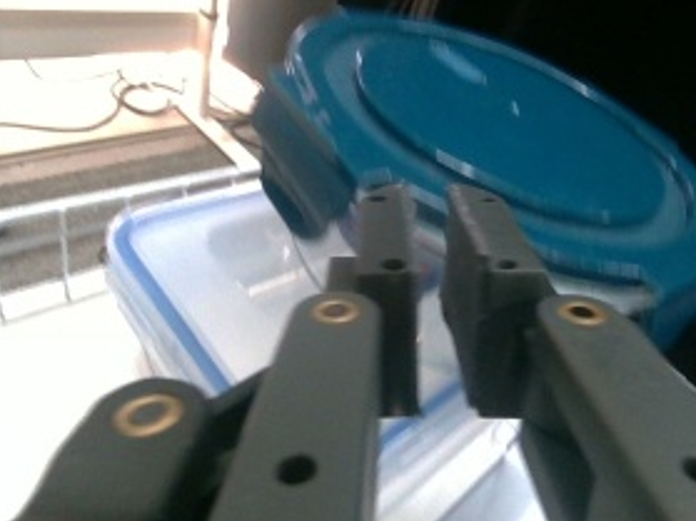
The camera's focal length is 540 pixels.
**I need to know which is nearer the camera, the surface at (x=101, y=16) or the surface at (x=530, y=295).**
the surface at (x=530, y=295)

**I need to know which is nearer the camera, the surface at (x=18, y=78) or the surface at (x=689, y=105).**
the surface at (x=689, y=105)

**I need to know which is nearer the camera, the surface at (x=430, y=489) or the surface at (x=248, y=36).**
the surface at (x=430, y=489)

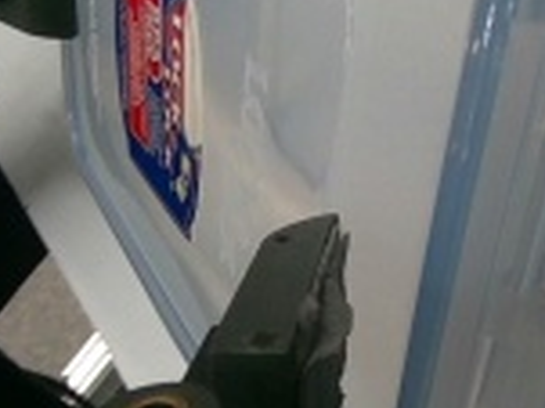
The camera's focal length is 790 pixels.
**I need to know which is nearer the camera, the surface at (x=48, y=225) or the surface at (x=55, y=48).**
the surface at (x=48, y=225)

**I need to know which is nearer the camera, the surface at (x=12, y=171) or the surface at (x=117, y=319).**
the surface at (x=117, y=319)

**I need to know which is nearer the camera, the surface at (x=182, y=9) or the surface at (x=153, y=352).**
the surface at (x=182, y=9)

